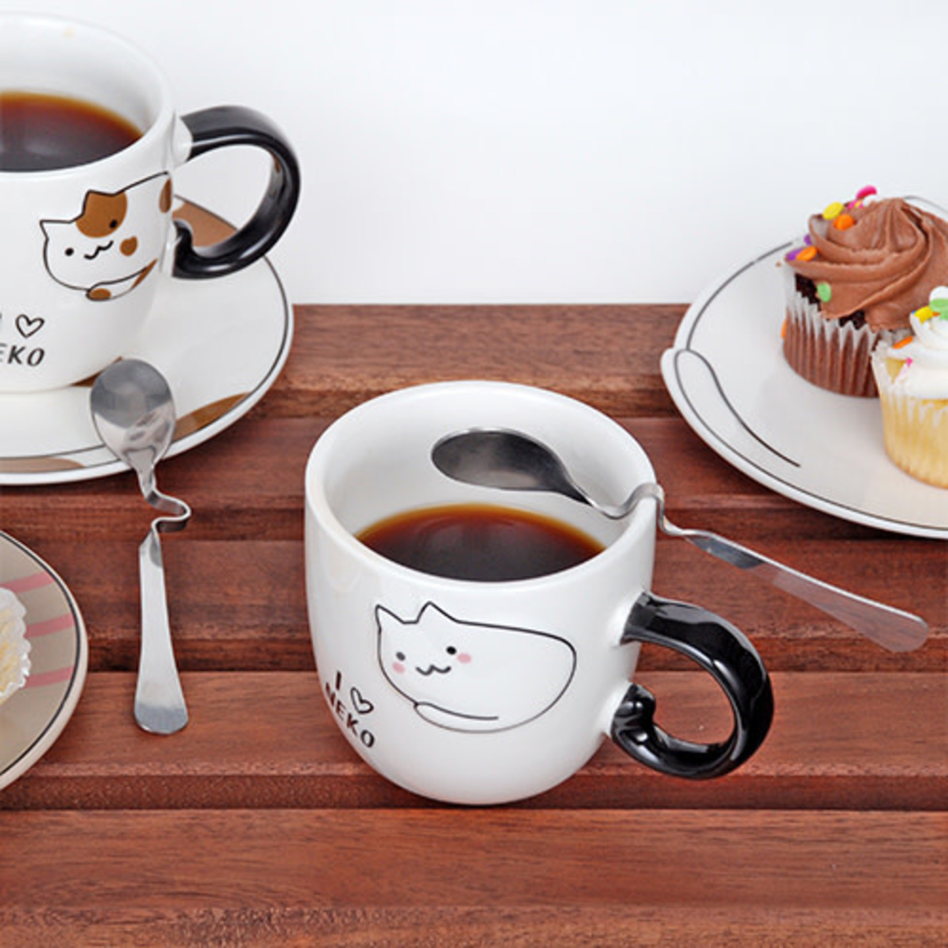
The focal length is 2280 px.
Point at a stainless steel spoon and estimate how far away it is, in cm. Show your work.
Pixel: (549, 474)
Edges: (443, 440), (924, 637)
Size in the image = √((924 − 443)² + (637 − 440)²) = 520 px
Real size ≈ 12.8 cm
Distance from the camera = focal length × real size / size in the image = 2280 × 12.8 / 520 = 56.1 cm
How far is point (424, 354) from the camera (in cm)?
69.6
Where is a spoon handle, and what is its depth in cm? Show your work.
Pixel: (818, 593)
Edges: (664, 523), (923, 642)
Size in the image = √((923 − 664)² + (642 − 523)²) = 285 px
Real size ≈ 6.9 cm
Distance from the camera = focal length × real size / size in the image = 2280 × 6.9 / 285 = 55.2 cm
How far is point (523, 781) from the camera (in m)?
0.54
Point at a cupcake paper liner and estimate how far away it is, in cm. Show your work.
Pixel: (830, 346)
Edges: (786, 296), (876, 392)
Size in the image = √((876 − 786)² + (392 − 296)²) = 132 px
Real size ≈ 3.9 cm
Distance from the camera = focal length × real size / size in the image = 2280 × 3.9 / 132 = 67.4 cm
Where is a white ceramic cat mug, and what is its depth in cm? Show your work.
Pixel: (498, 605)
Edges: (313, 449), (715, 776)
Size in the image = √((715 − 313)² + (776 − 449)²) = 518 px
Real size ≈ 12.0 cm
Distance from the camera = focal length × real size / size in the image = 2280 × 12.0 / 518 = 52.8 cm
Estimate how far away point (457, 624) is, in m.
0.50
